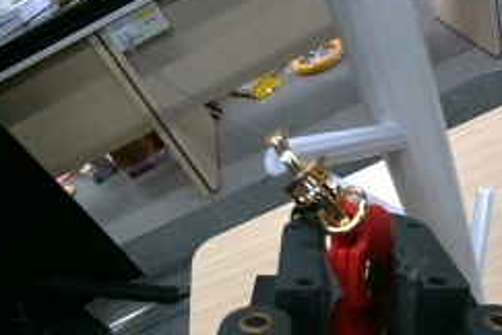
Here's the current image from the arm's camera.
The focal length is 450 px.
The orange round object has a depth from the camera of 209.8 centimeters.
